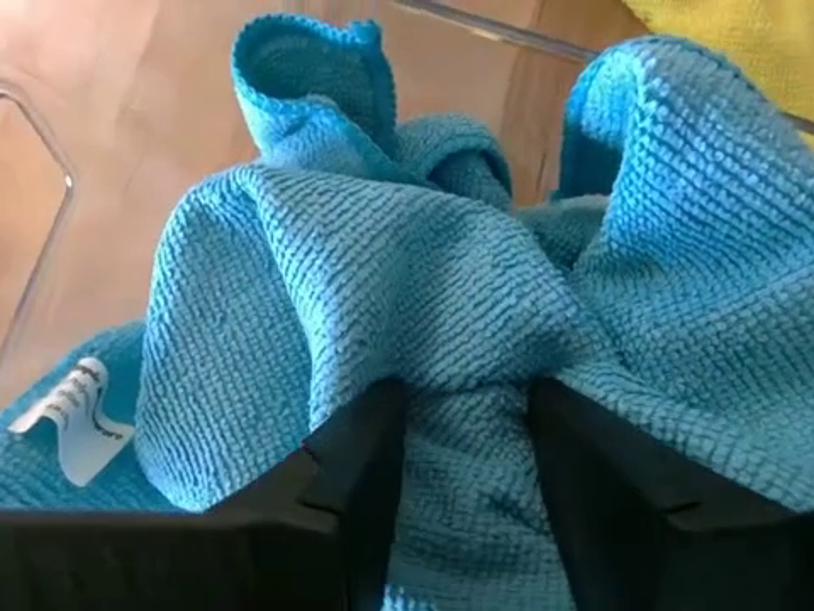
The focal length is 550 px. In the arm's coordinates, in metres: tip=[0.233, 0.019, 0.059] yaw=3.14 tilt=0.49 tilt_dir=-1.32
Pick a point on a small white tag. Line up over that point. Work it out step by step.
Small white tag: at (94, 435)
Where the gripper would land: (475, 406)
Error right in the picture ≈ -0.088 m
Error up in the picture ≈ -0.008 m
Picture right, in the arm's axes = (cos(yaw), sin(yaw)) = (cos(3.14), sin(3.14)) = (-1.000, 0.002)
Picture up, in the arm's axes = (-sin(yaw), cos(yaw)) = (-0.002, -1.000)
Move = error right × picture right + error up × picture up = -0.088 × (-1.000, 0.002) + (-0.008) × (-0.002, -1.000) = (0.088, 0.008) m
Target = tip + move = (0.233, 0.019) + (0.088, 0.008) = (0.321, 0.027) m
Length of the move = √(0.088² + 0.008²) = 0.088 m
Lined up before moving (within 0.02 m)? 0.088 ≥ 0.02, so no
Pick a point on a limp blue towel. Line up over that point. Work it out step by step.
Limp blue towel: at (731, 296)
Where the gripper would land: (475, 406)
Error right in the picture ≈ 0.045 m
Error up in the picture ≈ 0.019 m
Picture right, in the arm's axes = (cos(yaw), sin(yaw)) = (cos(3.14), sin(3.14)) = (-1.000, 0.002)
Picture up, in the arm's axes = (-sin(yaw), cos(yaw)) = (-0.002, -1.000)
Move = error right × picture right + error up × picture up = 0.045 × (-1.000, 0.002) + 0.019 × (-0.002, -1.000) = (-0.045, -0.019) m
Target = tip + move = (0.233, 0.019) + (-0.045, -0.019) = (0.188, 0.000) m
Length of the move = √((-0.045)² + (-0.019)²) = 0.049 m
Lined up before moving (within 0.02 m)? 0.049 ≥ 0.02, so no
